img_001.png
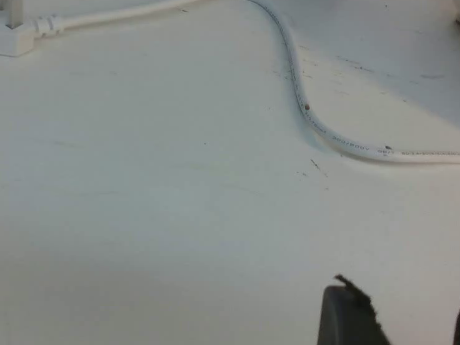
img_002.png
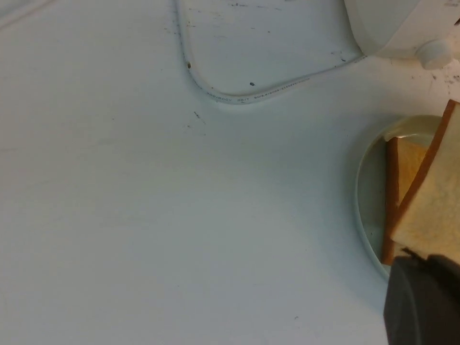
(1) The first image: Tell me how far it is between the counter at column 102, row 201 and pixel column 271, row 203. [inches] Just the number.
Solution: 3.5
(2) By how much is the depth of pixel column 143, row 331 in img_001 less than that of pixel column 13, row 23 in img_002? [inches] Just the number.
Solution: 5.3
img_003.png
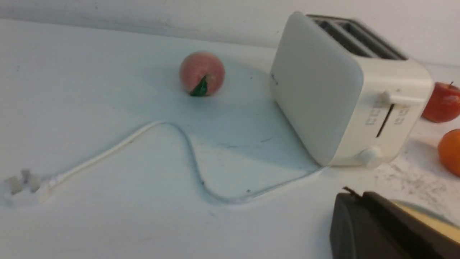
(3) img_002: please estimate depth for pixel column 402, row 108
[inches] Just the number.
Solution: 17.1
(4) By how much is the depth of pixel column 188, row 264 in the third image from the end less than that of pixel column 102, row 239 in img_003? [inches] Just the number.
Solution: 3.0
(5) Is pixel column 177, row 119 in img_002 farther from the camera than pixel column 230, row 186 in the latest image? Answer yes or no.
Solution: no
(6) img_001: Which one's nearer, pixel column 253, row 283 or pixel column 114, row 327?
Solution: pixel column 114, row 327
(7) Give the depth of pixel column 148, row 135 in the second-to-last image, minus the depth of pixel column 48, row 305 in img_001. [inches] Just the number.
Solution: 5.5
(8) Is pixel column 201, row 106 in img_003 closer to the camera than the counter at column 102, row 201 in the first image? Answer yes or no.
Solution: no
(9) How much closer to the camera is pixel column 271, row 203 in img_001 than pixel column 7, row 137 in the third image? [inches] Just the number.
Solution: 4.0
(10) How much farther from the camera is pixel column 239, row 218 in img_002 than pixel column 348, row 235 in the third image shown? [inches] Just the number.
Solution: 9.6
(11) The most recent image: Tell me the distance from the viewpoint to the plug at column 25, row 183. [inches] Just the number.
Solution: 13.6
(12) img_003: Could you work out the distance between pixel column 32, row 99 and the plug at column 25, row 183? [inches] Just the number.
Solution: 6.3
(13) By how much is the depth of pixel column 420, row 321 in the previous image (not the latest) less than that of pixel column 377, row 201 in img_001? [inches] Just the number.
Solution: 9.3
